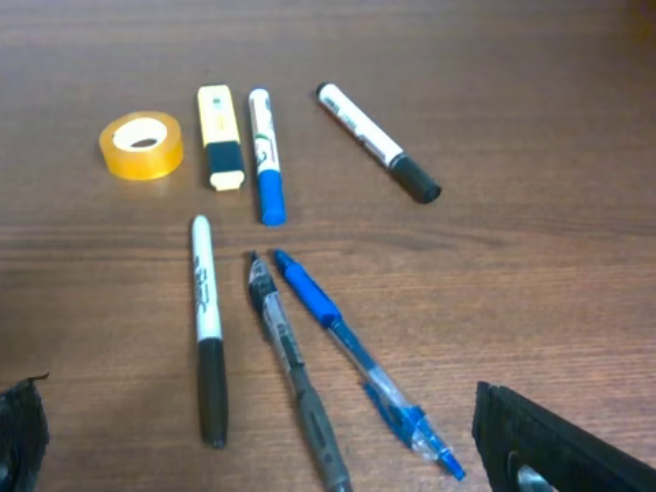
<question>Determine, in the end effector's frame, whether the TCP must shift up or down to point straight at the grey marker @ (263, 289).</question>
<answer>Move the gripper down.</answer>
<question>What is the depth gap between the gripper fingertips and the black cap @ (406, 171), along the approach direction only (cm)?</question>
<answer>Around 22.0 centimetres to go.</answer>
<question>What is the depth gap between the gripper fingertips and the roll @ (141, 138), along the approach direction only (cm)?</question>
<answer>Around 23.8 centimetres to go.</answer>
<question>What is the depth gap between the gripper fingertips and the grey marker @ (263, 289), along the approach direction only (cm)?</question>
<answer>Around 13.5 centimetres to go.</answer>
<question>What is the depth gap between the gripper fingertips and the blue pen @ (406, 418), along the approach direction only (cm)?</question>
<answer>Around 7.6 centimetres to go.</answer>
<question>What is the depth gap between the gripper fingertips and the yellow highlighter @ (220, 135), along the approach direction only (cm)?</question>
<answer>Around 24.1 centimetres to go.</answer>
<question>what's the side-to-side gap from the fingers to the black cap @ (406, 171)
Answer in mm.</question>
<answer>94 millimetres right, approximately.</answer>
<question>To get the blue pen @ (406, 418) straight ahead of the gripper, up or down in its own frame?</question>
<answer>The gripper should go down.</answer>
